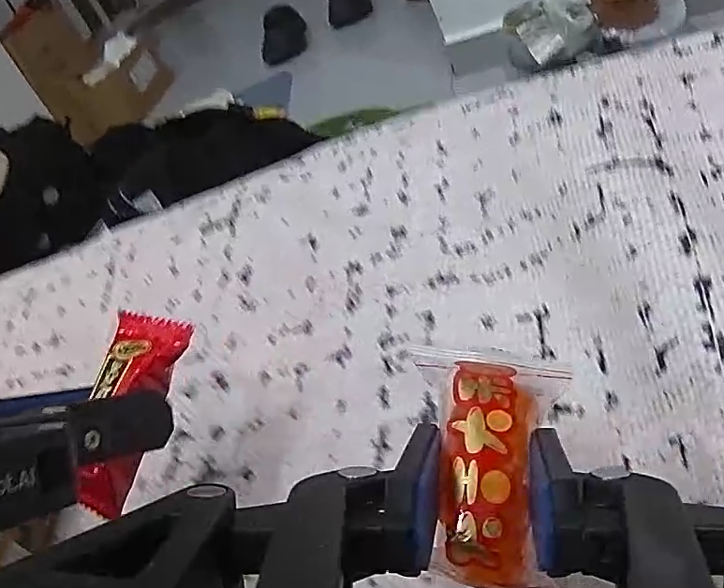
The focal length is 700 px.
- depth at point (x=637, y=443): 18.9 cm
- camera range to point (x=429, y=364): 24.8 cm
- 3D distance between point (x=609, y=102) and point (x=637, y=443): 15.3 cm
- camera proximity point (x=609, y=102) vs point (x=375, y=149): point (x=609, y=102)
